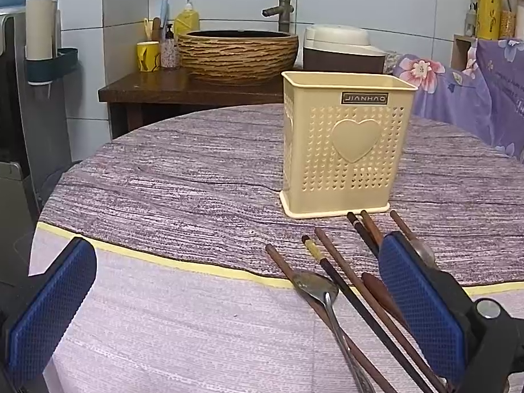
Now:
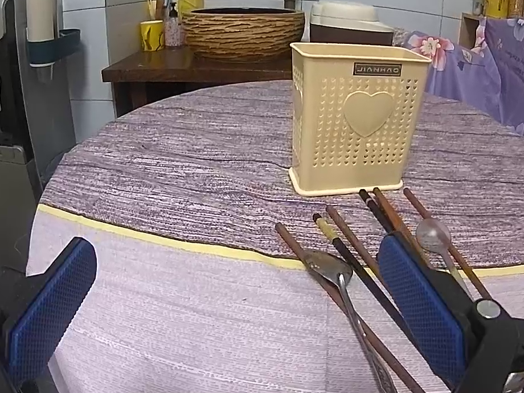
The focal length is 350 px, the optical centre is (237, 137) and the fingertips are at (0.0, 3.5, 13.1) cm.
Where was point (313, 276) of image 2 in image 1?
[300, 295]
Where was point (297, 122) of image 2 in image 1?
[287, 147]
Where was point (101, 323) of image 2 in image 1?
[100, 336]
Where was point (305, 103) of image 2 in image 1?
[295, 130]
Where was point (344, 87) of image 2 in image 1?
[332, 115]
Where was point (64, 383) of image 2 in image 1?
out of view
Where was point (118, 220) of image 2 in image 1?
[115, 239]
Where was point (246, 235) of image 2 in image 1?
[237, 255]
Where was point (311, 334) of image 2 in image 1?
[298, 348]
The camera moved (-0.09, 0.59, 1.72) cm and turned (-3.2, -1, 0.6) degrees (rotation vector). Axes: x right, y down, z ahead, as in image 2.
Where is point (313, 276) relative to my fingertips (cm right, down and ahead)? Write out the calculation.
In image 1: (300, 295)
Lens distortion: too large to triangulate
Depth by eye ≈ 26.5 cm
Right of the camera ≈ 6.2 cm
Down from the camera ≈ 11.4 cm
Offset = (right, down, depth) - fingertips = (6.2, 11.4, 26.5) - (0.0, 3.5, 13.1) = (6.2, 7.9, 13.4) cm
Is that point where the fingertips would close? no
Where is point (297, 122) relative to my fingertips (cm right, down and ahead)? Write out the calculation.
In image 1: (287, 147)
Lens distortion: small
Without the rotation = (287, 147) rotated by (3.2, 1, -0.6) degrees = (293, 127)
Shift in y = 127 - 122 = 5 px, too small to triangulate
Depth by eye ≈ 36.7 cm
Right of the camera = (x - centre x) × depth / focal length = (297 - 237) × 36.7 / 350 = 6.3 cm
Down from the camera = (y - centre y) × depth / focal length = (122 - 137) × 36.7 / 350 = -1.6 cm
Offset = (right, down, depth) - fingertips = (6.3, -1.6, 36.7) - (0.0, 3.5, 13.1) = (6.3, -5.1, 23.6) cm
Is that point where the fingertips would close? no
